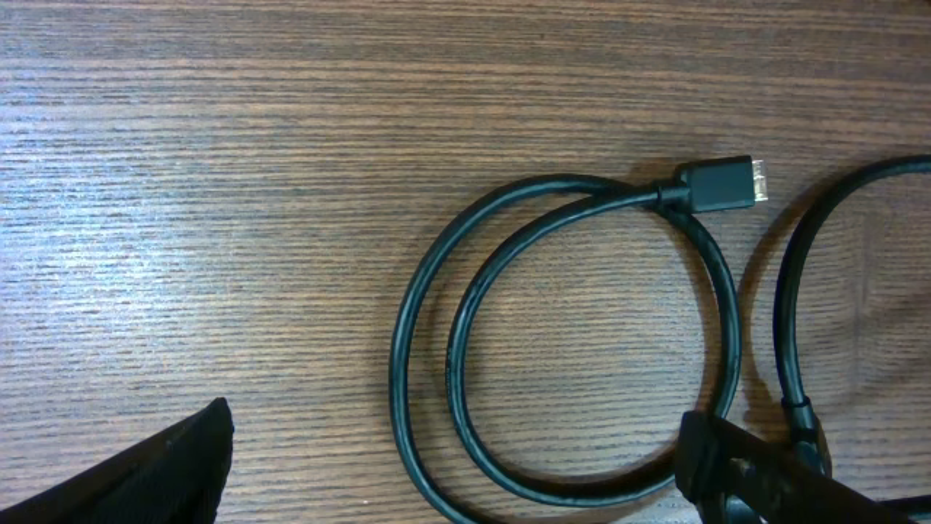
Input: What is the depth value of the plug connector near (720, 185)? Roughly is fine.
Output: Around 14 centimeters.
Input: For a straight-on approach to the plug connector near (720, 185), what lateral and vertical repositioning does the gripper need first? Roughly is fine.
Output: Right by 8 centimeters, up by 3 centimeters.
